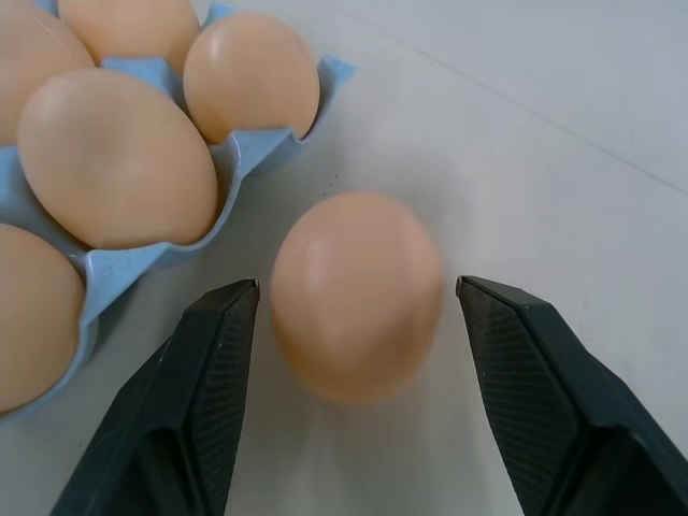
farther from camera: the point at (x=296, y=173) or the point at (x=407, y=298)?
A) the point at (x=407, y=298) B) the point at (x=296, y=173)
B

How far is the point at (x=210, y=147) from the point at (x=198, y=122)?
0.3 inches

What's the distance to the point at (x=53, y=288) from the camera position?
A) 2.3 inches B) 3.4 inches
B

